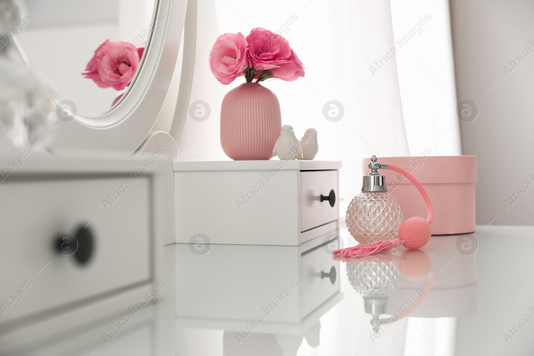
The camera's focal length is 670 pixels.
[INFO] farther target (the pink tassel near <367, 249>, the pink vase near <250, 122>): the pink vase
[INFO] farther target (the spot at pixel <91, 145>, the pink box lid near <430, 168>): the pink box lid near <430, 168>
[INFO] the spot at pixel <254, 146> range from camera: 1.046 m
